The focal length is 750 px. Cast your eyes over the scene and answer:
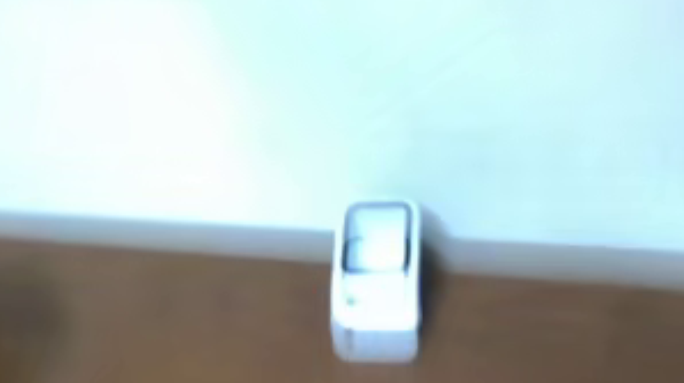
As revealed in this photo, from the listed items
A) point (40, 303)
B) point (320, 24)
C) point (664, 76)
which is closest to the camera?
point (664, 76)

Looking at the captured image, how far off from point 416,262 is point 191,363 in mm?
263

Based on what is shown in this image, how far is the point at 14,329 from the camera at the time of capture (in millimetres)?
869

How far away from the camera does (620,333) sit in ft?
2.357

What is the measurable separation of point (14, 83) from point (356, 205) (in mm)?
435

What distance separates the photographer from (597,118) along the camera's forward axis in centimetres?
69.9

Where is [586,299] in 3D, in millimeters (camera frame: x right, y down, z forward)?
(252, 112, 760)

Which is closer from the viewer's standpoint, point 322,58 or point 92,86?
point 322,58

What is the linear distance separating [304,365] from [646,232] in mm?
377

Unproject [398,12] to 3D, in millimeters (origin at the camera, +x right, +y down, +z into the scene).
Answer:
(51, -161, 694)

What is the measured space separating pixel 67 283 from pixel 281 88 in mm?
381

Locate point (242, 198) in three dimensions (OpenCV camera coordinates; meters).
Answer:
(-0.120, 0.010, 0.903)

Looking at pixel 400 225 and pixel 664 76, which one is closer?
pixel 664 76

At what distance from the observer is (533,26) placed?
26.18 inches

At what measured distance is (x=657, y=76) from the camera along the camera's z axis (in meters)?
0.659

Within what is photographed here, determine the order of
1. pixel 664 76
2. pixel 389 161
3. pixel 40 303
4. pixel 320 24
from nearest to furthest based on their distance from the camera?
pixel 664 76, pixel 320 24, pixel 389 161, pixel 40 303

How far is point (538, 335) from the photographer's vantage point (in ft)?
2.403

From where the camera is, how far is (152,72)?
2.705 feet

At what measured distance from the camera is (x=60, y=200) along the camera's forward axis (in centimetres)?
100.9

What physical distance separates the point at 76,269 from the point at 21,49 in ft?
0.895

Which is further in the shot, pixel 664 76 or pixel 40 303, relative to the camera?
pixel 40 303

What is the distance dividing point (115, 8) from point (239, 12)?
0.463ft

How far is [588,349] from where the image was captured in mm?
710
